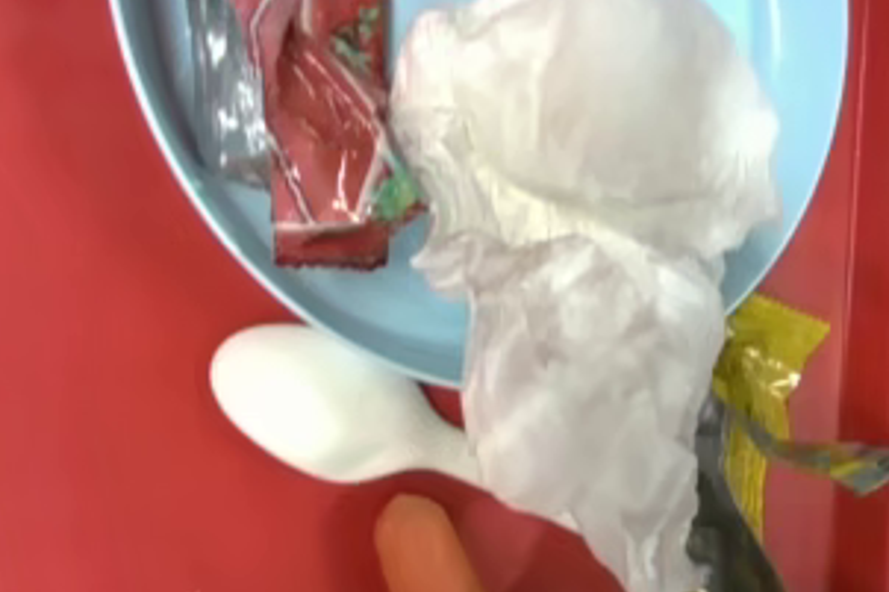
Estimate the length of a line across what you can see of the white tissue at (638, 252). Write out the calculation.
Actual size ≈ 6.5 cm
Opposite edges: (472, 305), (776, 210)
Apparent size = √((776 - 472)² + (305 - 210)²) = 318 px
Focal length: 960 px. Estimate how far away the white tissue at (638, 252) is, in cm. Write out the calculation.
Depth = focal length · actual size / apparent size = 960 · 6.5 / 318 = 19.6 cm
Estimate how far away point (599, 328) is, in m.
0.193
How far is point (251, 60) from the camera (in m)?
0.178
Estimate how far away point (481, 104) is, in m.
0.199
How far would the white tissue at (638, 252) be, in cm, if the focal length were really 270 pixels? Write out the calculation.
Depth = focal length · actual size / apparent size = 270 · 6.5 / 318 = 5.5 cm
